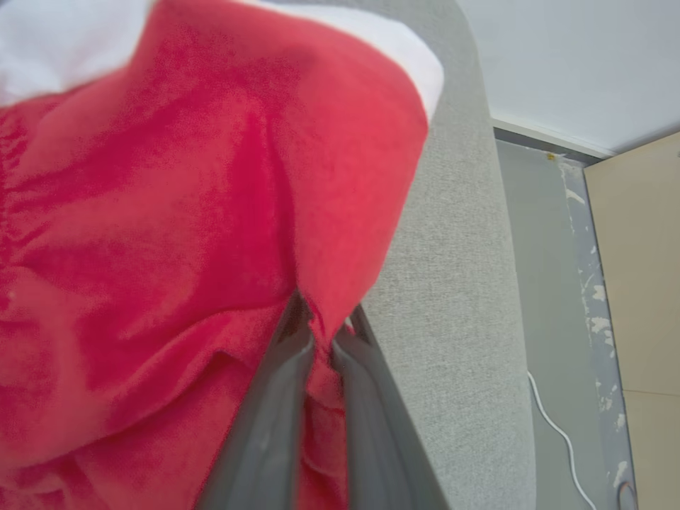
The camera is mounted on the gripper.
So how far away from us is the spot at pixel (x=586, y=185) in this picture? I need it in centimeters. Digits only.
88.9
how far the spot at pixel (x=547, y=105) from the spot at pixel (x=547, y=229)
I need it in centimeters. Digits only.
26.5
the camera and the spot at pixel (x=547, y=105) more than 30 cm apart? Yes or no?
Yes
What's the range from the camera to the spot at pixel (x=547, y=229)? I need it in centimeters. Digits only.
78.2
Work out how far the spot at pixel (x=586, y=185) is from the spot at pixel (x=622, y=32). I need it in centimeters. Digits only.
46.3
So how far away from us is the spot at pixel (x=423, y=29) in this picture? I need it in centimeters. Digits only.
22.6
